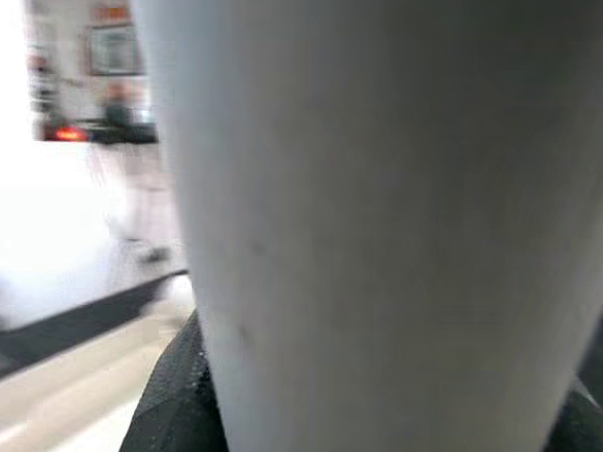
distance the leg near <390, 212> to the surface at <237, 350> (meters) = 0.030
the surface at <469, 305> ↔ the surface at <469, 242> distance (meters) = 0.008
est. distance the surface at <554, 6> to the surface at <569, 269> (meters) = 0.031
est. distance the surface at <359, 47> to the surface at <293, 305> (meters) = 0.032
